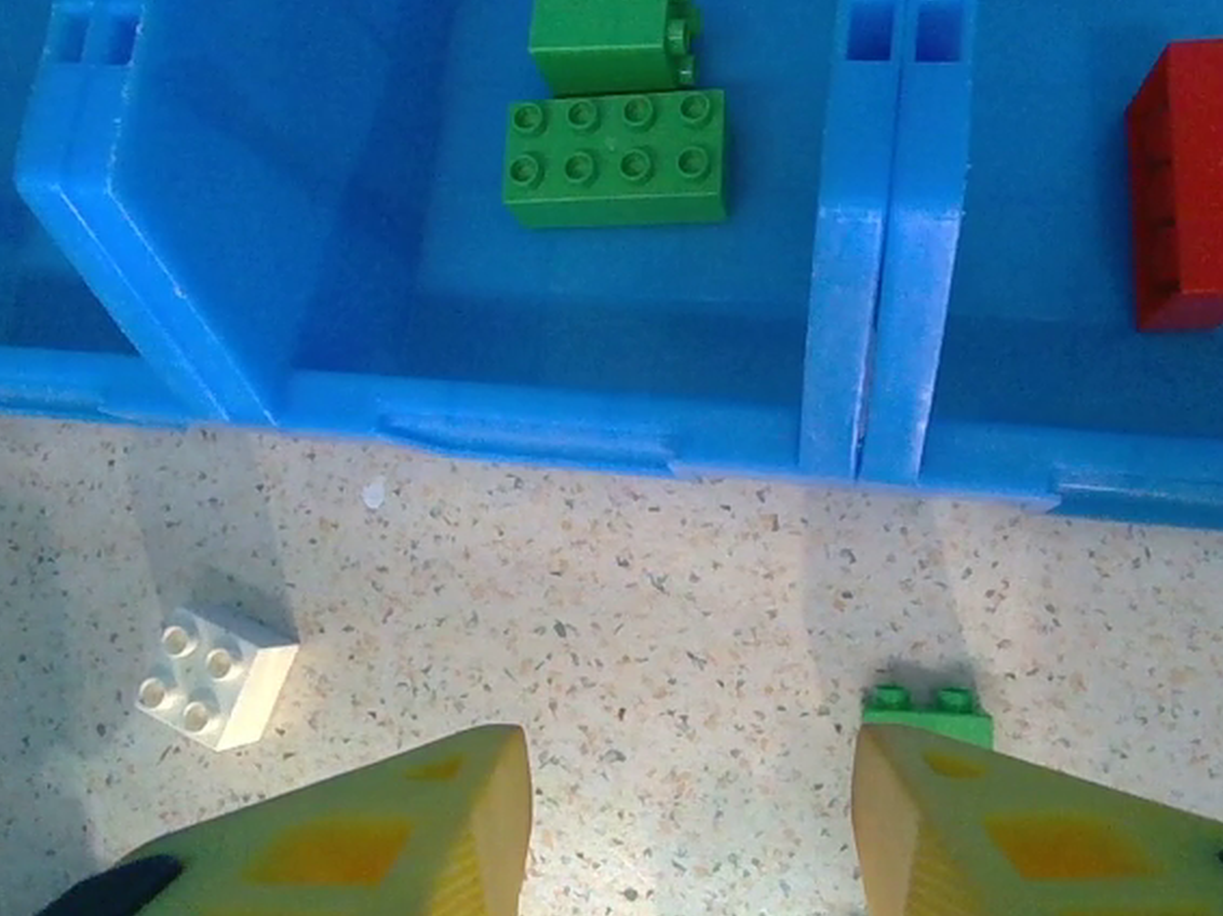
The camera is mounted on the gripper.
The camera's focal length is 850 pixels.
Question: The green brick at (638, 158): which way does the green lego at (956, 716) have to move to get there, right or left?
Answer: Left

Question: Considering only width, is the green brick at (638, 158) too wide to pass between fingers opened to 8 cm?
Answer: No

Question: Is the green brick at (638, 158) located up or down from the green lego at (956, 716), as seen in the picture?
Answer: Up

